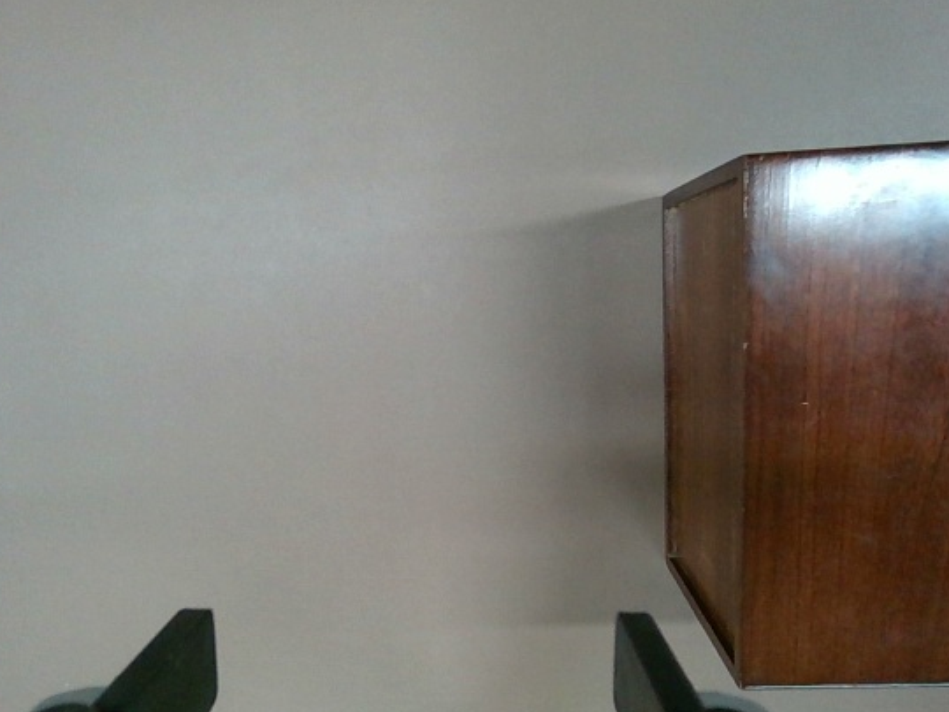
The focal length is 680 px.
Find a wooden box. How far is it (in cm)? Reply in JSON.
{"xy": [840, 278], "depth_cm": 40.6}
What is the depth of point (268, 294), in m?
0.65
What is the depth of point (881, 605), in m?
0.44
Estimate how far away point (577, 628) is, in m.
0.68
